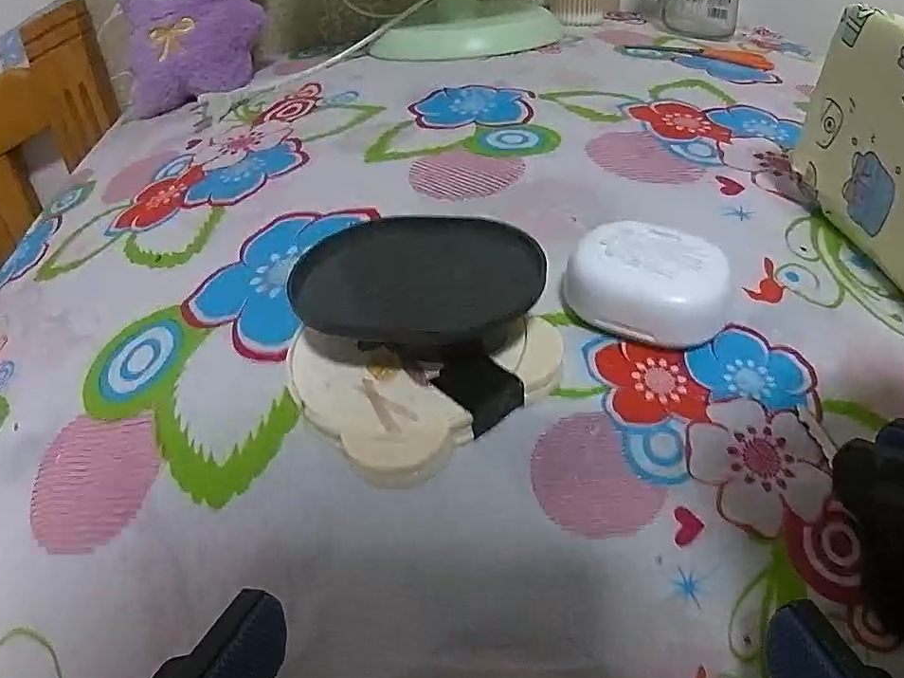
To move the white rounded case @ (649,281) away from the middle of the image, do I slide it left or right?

right

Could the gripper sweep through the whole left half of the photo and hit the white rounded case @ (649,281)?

no

